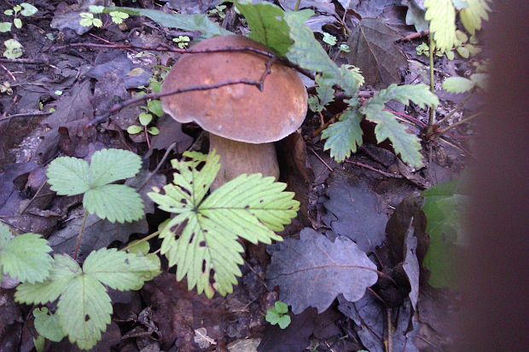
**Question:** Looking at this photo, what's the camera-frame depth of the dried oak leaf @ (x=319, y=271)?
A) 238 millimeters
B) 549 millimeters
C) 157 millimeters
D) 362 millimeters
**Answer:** D) 362 millimeters

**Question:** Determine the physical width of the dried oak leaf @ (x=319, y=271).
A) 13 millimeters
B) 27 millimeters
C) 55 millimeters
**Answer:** C) 55 millimeters

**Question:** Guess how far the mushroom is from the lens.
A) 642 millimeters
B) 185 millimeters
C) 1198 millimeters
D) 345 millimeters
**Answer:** D) 345 millimeters

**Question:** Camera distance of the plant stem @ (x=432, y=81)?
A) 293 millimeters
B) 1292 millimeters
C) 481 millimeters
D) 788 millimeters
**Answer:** C) 481 millimeters

